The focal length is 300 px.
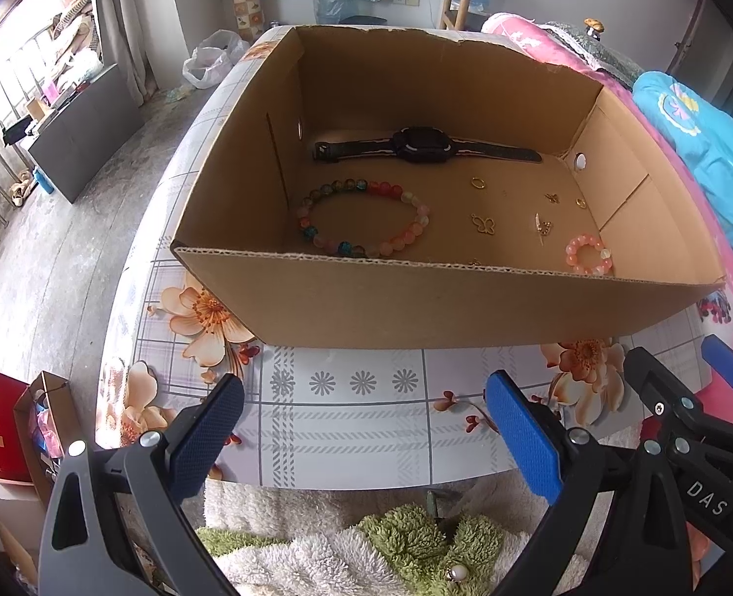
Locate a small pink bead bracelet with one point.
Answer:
(588, 254)

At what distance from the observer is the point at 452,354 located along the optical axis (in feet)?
0.596

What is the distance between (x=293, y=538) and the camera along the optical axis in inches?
6.55

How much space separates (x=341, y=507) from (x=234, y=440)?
0.316 feet

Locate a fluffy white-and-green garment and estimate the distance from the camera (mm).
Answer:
(364, 544), 148 mm

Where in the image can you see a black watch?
[421,145]

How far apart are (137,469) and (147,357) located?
0.147 m

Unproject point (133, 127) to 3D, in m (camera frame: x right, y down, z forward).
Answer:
(-1.139, -0.826, 0.961)

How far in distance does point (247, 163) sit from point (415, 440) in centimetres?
17.4

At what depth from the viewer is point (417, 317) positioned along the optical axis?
0.119m

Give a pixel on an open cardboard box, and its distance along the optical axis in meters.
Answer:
(413, 309), 0.110 meters

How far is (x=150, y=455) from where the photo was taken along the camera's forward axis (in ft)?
0.186

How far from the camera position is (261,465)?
149 millimetres

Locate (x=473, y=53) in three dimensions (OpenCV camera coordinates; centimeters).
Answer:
(8.9, -20.3, 17.8)

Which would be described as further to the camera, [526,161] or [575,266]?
[526,161]

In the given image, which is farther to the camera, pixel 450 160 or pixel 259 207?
pixel 450 160

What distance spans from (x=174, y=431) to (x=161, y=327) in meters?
0.137

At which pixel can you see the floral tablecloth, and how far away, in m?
(355, 422), 0.163 m

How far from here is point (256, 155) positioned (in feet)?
0.451

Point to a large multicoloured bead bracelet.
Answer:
[364, 215]

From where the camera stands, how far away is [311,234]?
0.202 meters

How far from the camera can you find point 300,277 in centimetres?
8.8
